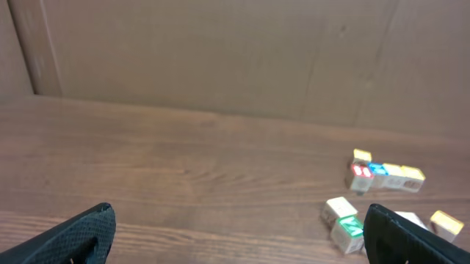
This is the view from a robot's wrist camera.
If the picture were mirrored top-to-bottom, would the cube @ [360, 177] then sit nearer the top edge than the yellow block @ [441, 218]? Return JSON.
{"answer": "no"}
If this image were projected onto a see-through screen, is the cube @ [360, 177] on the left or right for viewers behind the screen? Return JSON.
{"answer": "left"}
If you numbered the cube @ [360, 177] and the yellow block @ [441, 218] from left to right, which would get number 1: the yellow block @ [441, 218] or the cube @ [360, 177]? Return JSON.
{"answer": "the cube"}
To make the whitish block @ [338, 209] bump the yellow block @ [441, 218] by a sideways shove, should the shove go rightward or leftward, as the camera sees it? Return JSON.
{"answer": "rightward"}
